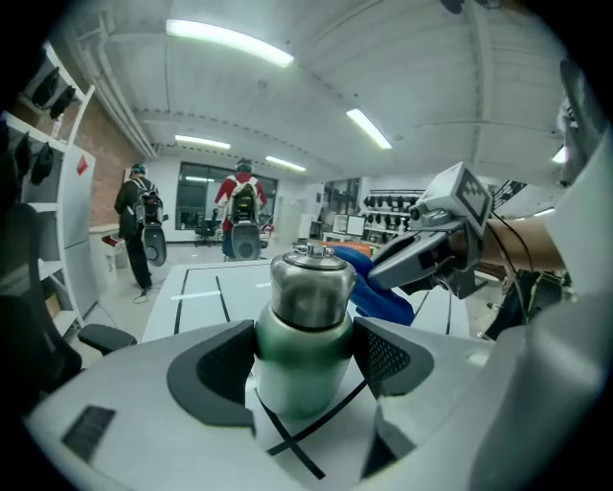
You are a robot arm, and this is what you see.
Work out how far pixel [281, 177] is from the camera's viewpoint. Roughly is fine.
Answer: 5.0 metres
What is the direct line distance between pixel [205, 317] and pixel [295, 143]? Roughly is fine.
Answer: 4.0 metres
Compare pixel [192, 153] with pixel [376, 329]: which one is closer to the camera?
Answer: Pixel [376, 329]
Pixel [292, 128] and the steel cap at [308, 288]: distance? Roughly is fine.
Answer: 3.5 metres
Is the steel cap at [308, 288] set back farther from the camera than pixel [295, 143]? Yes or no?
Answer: No
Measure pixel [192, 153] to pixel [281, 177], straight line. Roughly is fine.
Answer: 3.0 metres
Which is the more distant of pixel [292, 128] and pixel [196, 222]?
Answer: Pixel [196, 222]
